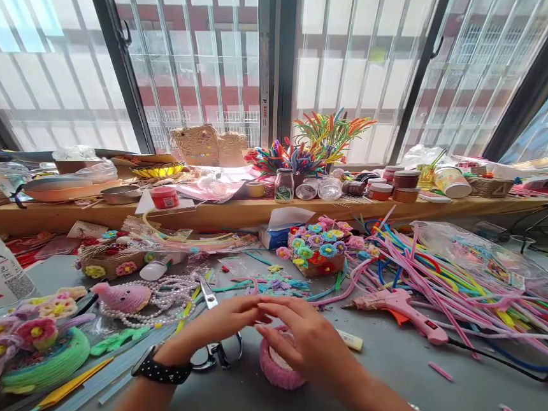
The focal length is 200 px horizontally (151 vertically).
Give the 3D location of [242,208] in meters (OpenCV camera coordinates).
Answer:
(-0.089, 0.013, 0.555)

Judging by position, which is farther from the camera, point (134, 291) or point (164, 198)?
point (164, 198)

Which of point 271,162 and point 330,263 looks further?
point 271,162

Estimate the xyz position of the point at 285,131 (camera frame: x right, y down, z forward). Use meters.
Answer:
(0.054, -0.504, 1.049)

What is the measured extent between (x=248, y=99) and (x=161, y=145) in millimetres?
584

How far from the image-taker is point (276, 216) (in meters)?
0.54

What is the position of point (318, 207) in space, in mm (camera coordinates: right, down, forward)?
(121, 8, 561)

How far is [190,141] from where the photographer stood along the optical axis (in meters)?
1.07

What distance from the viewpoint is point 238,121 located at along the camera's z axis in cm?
109.0

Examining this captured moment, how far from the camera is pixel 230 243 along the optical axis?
53.4cm

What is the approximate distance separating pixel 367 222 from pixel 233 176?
0.57m

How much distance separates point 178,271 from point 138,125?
3.368 feet

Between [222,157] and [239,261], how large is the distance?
835mm

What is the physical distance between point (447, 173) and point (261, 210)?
669 mm

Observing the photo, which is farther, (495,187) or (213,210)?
(495,187)

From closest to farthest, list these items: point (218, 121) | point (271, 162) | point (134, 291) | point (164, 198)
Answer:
point (134, 291) → point (164, 198) → point (271, 162) → point (218, 121)

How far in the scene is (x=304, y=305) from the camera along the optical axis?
242 mm

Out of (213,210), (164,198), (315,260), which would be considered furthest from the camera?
(213,210)

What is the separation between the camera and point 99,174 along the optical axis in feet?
2.04

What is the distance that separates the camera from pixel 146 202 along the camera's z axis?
0.52m

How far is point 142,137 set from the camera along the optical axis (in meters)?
1.04

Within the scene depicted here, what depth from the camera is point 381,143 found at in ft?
3.90

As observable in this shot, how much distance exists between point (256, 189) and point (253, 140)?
2.021 feet
